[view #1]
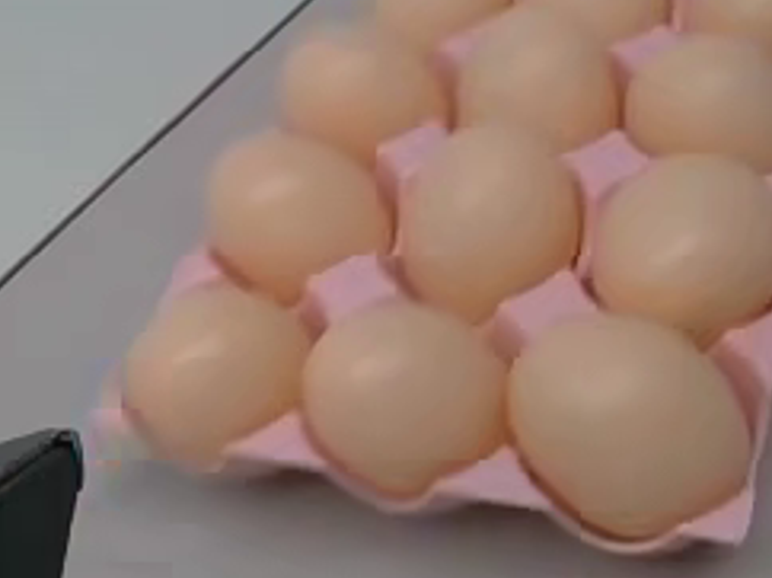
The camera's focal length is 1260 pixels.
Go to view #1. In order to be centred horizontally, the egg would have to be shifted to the left.
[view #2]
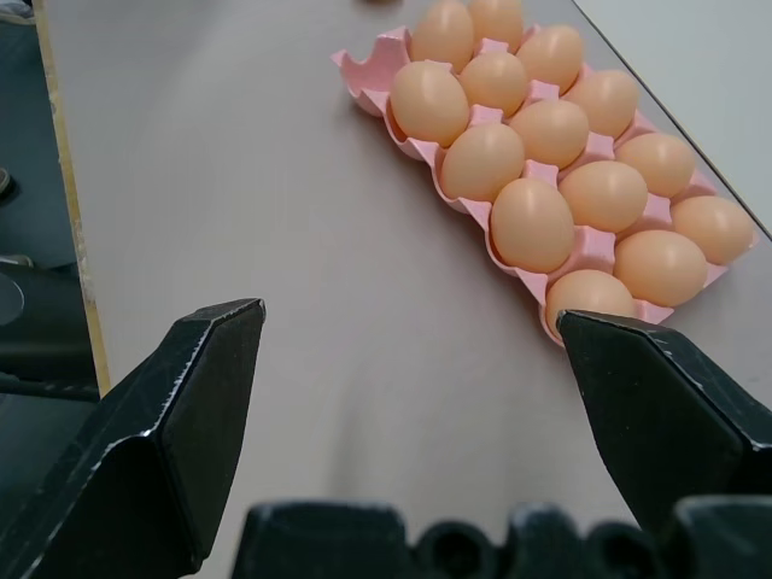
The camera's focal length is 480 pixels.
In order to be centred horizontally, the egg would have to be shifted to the left.
